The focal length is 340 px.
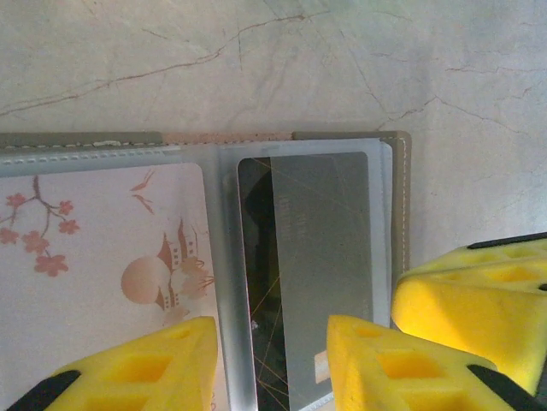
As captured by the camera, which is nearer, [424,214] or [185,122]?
[185,122]

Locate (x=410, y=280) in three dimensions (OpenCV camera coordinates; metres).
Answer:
(0.042, 0.022, 0.100)

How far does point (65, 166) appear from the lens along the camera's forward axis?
3.28 inches

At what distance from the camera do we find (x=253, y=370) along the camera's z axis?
106 mm

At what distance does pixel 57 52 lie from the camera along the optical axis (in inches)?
3.19

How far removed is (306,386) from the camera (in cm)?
11.8

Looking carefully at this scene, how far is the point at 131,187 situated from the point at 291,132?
5.8cm

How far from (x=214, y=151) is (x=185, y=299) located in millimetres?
45

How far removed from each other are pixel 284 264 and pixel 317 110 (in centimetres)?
5.7

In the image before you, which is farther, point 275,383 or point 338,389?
point 275,383

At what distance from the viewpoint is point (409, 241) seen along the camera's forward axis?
15.8 cm

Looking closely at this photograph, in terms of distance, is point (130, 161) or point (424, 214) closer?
point (130, 161)

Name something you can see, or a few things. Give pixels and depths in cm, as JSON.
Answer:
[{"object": "card", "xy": [325, 257], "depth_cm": 12.0}]

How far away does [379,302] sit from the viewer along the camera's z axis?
143mm

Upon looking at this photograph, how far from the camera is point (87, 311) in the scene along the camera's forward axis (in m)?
0.082

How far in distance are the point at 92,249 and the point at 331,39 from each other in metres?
0.107

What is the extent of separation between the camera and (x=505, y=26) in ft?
0.621

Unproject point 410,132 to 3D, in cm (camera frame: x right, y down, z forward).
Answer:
(6.5, -3.4, 15.2)
